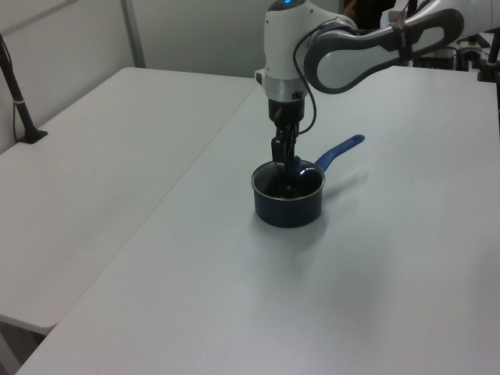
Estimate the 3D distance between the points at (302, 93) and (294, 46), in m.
0.100
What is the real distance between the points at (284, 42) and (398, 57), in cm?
20.1
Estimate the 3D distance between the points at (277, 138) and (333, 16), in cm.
25.3
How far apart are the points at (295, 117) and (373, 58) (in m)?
0.220
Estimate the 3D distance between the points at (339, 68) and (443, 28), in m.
0.173
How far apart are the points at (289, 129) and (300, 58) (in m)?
0.160
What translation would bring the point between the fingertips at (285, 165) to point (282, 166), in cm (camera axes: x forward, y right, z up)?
-4.8, -1.0, -0.4
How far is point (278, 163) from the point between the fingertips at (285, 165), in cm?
5.2
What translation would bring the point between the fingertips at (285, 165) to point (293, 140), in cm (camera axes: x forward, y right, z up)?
-1.7, 1.6, 5.4
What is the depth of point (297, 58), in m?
0.875
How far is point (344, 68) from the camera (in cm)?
78.1
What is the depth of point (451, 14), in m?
0.752
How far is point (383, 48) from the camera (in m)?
0.772
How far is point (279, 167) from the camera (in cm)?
102.4
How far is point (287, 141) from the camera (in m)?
1.001
